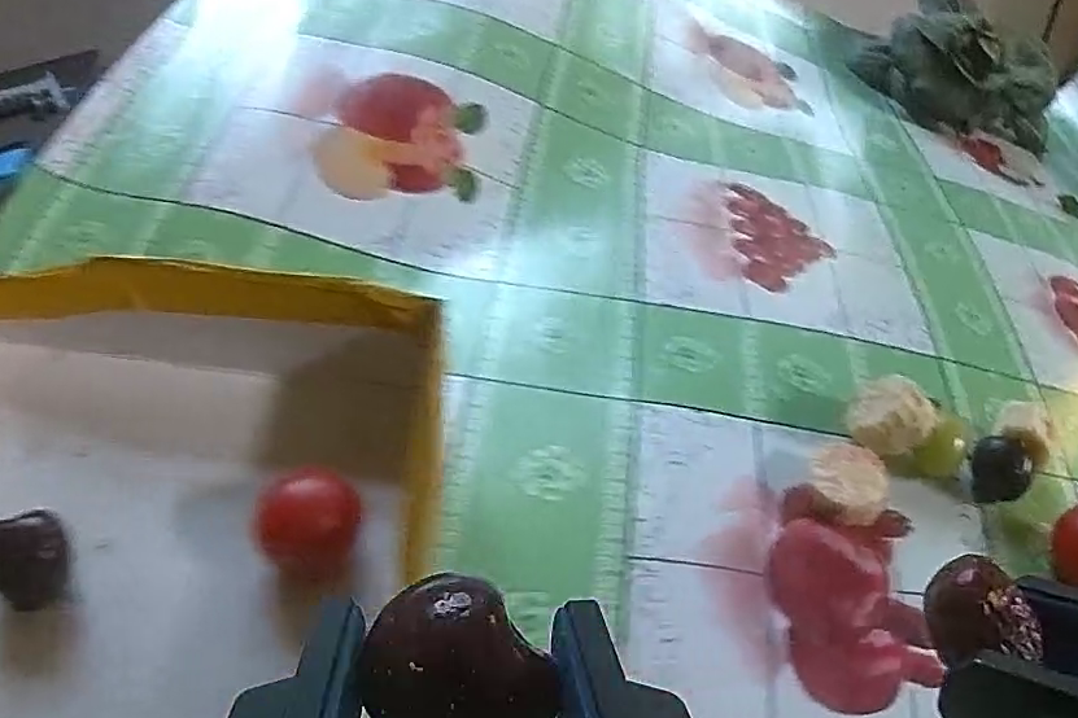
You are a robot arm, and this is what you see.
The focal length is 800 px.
For the red tomato located at (x=310, y=517) and the dark red plum to be equally far from the camera by moving only the red tomato located at (x=310, y=517), should the red tomato located at (x=310, y=517) go toward the camera or away from the camera?

Toward the camera

With pixel rows counted downward from the top edge, which has the smaller row number, the dark red plum or the red tomato located at (x=310, y=517)?

The red tomato

Loading items starting from the right side of the image, is the dark red plum loaded after or before the date?

After

To touch the dark red plum, would the camera have to travel farther than the red tomato located at (x=310, y=517) is from it?

No

After a 180-degree roll of the camera about its lens axis, is the dark red plum pictured to the left or right of the date?

Right

